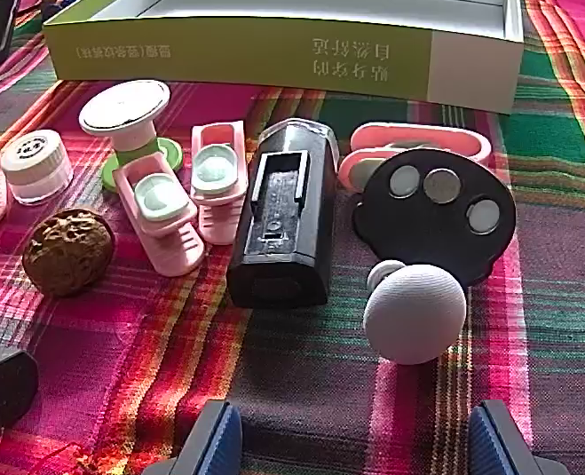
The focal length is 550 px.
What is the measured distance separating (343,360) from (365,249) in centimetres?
4.1

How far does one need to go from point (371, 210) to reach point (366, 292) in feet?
0.08

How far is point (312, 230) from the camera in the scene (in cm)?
14.7

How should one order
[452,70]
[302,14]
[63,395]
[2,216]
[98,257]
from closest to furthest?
[63,395] → [98,257] → [2,216] → [452,70] → [302,14]

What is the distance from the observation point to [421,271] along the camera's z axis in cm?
12.5

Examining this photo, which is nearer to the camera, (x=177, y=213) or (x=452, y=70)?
(x=177, y=213)

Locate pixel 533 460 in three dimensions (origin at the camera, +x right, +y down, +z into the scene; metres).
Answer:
(0.042, 0.040, 0.085)

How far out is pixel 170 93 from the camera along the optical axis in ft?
0.83

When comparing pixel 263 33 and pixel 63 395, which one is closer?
pixel 63 395

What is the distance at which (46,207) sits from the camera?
200 millimetres

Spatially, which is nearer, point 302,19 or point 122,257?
point 122,257

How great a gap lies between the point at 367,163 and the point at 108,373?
3.99 inches

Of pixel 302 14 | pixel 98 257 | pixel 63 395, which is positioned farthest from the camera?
pixel 302 14

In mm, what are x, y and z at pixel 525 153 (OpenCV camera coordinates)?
(90, -34, 197)

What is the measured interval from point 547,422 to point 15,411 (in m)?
0.14

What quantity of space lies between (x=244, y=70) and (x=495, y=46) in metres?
0.11

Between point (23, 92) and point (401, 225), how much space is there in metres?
0.24

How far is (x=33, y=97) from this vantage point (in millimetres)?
276

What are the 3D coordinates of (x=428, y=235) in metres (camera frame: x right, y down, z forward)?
(0.038, -0.001, 0.151)

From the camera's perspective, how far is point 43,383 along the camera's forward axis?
0.14m

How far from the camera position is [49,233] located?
150mm

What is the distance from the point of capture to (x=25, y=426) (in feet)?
0.42

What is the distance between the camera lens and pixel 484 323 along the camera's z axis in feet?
0.46
